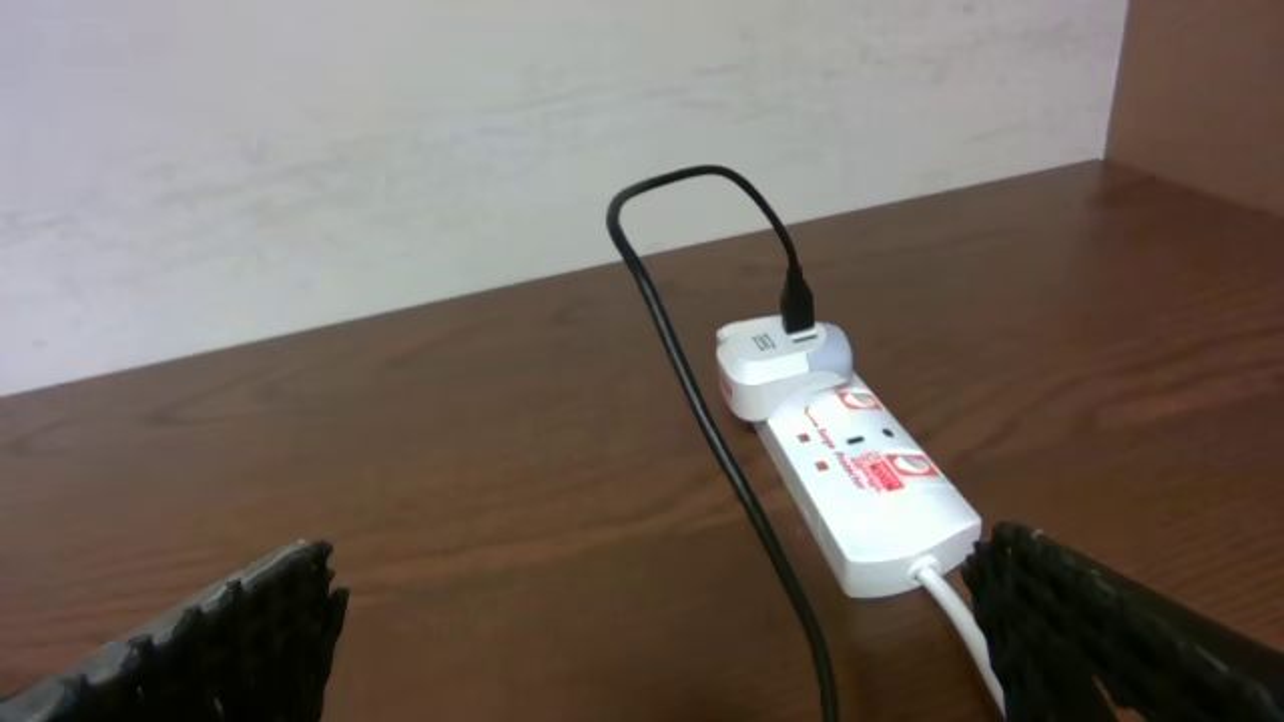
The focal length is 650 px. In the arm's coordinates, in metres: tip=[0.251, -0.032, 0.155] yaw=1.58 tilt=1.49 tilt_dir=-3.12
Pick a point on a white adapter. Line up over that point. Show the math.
White adapter: at (773, 362)
Going straight down, the gripper lands: below the picture
Gap right in the picture ≈ 0.053 m
Gap up in the picture ≈ 0.226 m
Picture right, in the arm's axes = (cos(yaw), sin(yaw)) = (cos(1.58), sin(1.58)) = (-0.009, 1.000)
Picture up, in the arm's axes = (-sin(yaw), cos(yaw)) = (-1.000, -0.009)
Move = gap right * picture right + gap up * picture up = 0.053 * (-0.009, 1.000) + 0.226 * (-1.000, -0.009) = (-0.226, 0.051) m
Goal = tip + move = (0.251, -0.032) + (-0.226, 0.051) = (0.025, 0.019) m
Length of the move = sqrt((-0.226)^2 + 0.051^2) = 0.232 m
Already lined up (within 0.02 m)? 0.232 >= 0.02, so no
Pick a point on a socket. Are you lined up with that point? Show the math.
Socket: at (863, 472)
Going straight down, the gripper lands: below the picture
Gap right in the picture ≈ 0.083 m
Gap up in the picture ≈ 0.169 m
Picture right, in the arm's axes = (cos(yaw), sin(yaw)) = (cos(1.58), sin(1.58)) = (-0.009, 1.000)
Picture up, in the arm's axes = (-sin(yaw), cos(yaw)) = (-1.000, -0.009)
Move = gap right * picture right + gap up * picture up = 0.083 * (-0.009, 1.000) + 0.169 * (-1.000, -0.009) = (-0.170, 0.081) m
Goal = tip + move = (0.251, -0.032) + (-0.170, 0.081) = (0.081, 0.049) m
Length of the move = sqrt((-0.170)^2 + 0.081^2) = 0.188 m
Lined up (within 0.02 m)? 0.188 >= 0.02, so no
